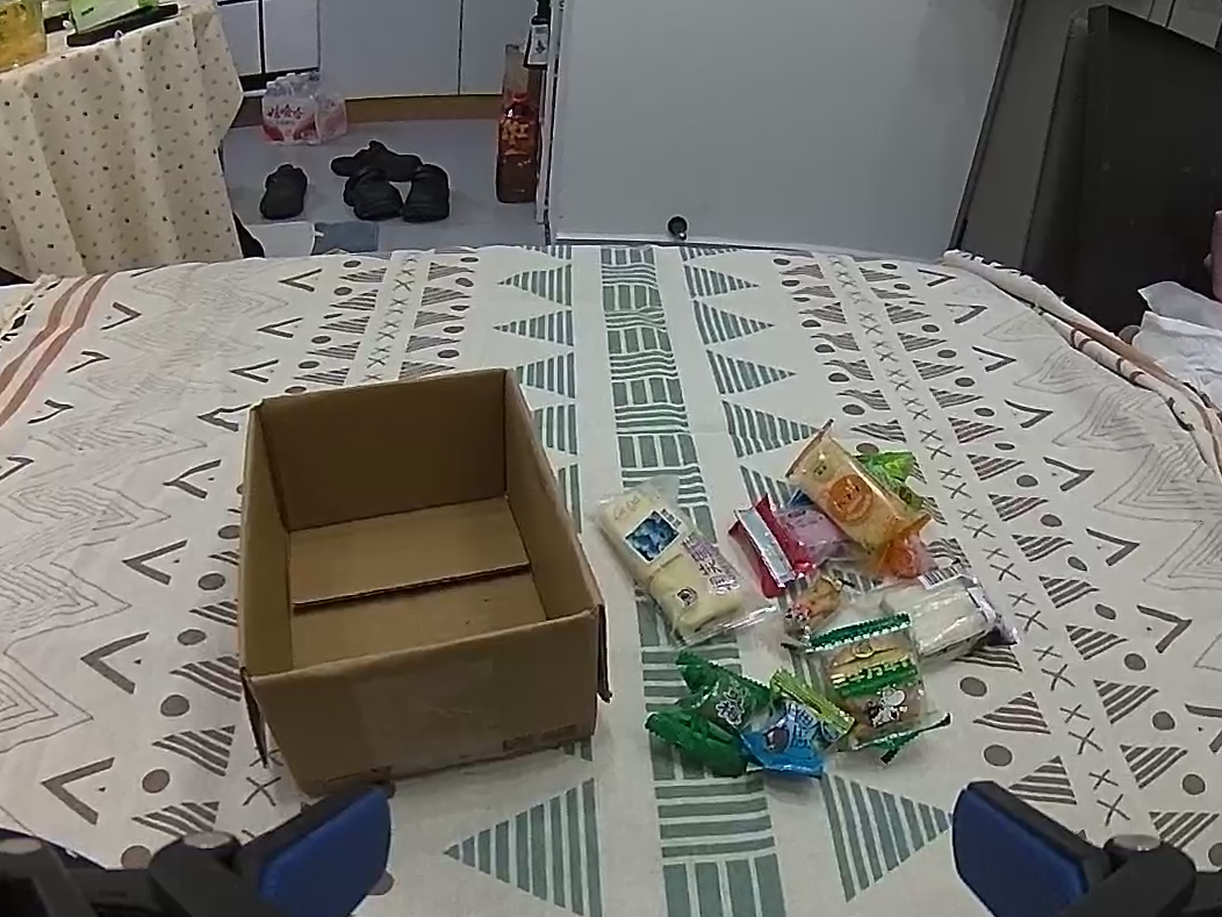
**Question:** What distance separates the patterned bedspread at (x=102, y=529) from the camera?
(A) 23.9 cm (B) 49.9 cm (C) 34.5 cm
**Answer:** B

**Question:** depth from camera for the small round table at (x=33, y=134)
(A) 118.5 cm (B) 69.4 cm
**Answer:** B

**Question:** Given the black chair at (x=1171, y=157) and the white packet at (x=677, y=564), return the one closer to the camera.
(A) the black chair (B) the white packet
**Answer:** B

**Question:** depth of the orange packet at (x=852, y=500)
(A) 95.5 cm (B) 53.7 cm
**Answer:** B

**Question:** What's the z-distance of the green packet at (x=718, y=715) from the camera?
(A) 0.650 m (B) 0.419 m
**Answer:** B

